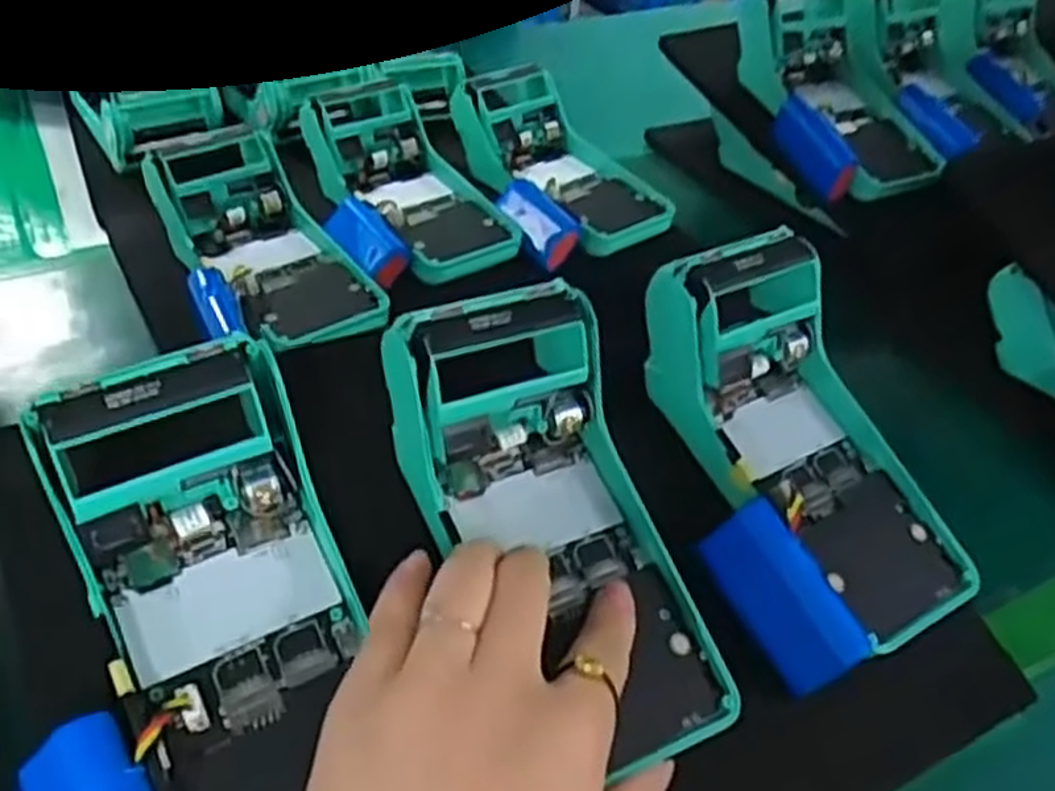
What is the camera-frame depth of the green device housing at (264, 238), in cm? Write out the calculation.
Edges: (176, 140), (332, 340)
Actual size across the line of sight ~ 15.1 cm
Size in pixels = sqrt((332 - 176)**2 + (340 - 140)**2) = 254 px
Focal length ~ 910 px
Depth = focal length * actual size / size in pixels = 910 * 15.1 / 254 = 54.1 cm
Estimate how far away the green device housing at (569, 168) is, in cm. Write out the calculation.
Edges: (468, 77), (630, 247)
Actual size across the line of sight ~ 16.4 cm
Size in pixels = sqrt((630 - 468)**2 + (247 - 77)**2) = 235 px
Depth = focal length * actual size / size in pixels = 910 * 16.4 / 235 = 63.5 cm
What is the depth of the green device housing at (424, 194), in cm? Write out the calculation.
Edges: (323, 92), (468, 275)
Actual size across the line of sight ~ 15.6 cm
Size in pixels = sqrt((468 - 323)**2 + (275 - 92)**2) = 233 px
Depth = focal length * actual size / size in pixels = 910 * 15.6 / 233 = 60.9 cm
